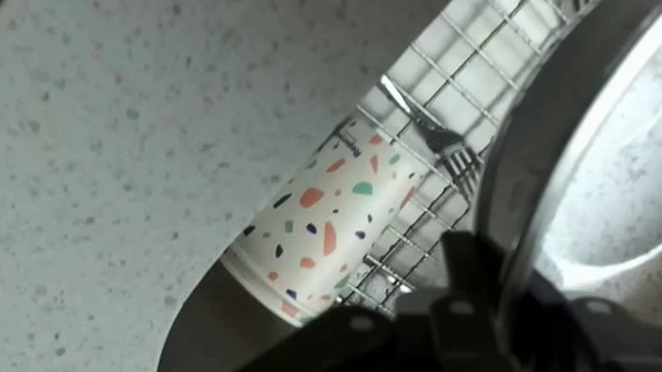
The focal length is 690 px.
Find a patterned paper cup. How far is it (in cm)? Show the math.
Position in the image: (297, 252)
Endpoints: (259, 298), (397, 147)
Size in pixels = √((397 - 259)² + (298 - 147)²) = 205 px
Physical size ≈ 12.1 cm
Distance = focal length · physical size / size in pixels = 690 · 12.1 / 205 = 40.7 cm
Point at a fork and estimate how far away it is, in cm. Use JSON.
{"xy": [447, 144], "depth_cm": 48.4}
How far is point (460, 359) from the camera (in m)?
0.103
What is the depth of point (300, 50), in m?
0.210
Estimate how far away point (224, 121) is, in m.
0.216
